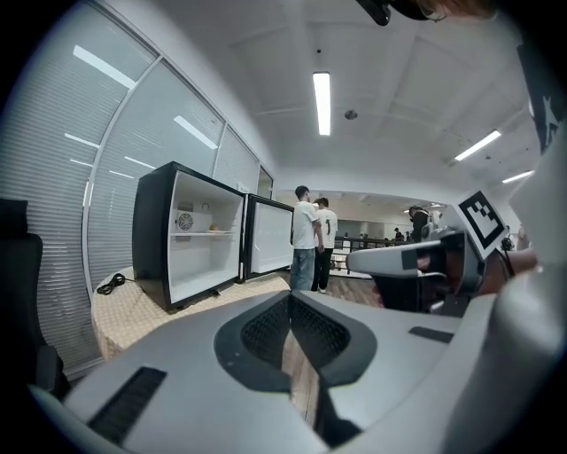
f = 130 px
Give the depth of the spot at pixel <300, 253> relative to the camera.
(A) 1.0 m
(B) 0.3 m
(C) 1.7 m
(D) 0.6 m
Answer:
(C) 1.7 m
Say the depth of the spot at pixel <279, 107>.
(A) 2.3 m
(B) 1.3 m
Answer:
(A) 2.3 m
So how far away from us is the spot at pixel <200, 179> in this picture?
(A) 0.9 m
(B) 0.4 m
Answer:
(B) 0.4 m
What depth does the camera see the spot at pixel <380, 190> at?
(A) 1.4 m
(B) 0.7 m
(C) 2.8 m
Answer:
(C) 2.8 m
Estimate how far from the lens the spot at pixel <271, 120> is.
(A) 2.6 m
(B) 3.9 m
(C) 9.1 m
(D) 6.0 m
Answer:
(A) 2.6 m
